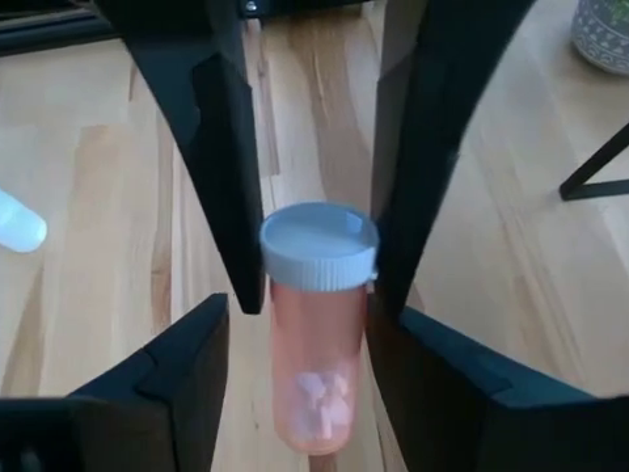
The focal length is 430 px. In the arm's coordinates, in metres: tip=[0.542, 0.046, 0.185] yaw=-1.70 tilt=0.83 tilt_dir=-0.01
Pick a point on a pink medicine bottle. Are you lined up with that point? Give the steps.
Pink medicine bottle: pixel (317, 354)
Going straight down, the gripper lands at: (304, 308)
Offset right in the picture ~ 0.003 m
Offset up in the picture ~ -0.014 m
Picture right, in the arm's axes = (cos(yaw), sin(yaw)) = (cos(-1.70), sin(-1.70)) = (-0.129, -0.992)
Picture up, in the arm's axes = (-sin(yaw), cos(yaw)) = (0.992, -0.129)
Move = offset right * picture right + offset up * picture up = 0.003 * (-0.129, -0.992) + (-0.014) * (0.992, -0.129) = (-0.014, -0.001) m
Target = tip + move = (0.542, 0.046) + (-0.014, -0.001) = (0.528, 0.045) m
Length of the move = sqrt((-0.014)**2 + (-0.001)**2) = 0.014 m
Lined up (within 0.02 m)? 0.014 < 0.02, so yes
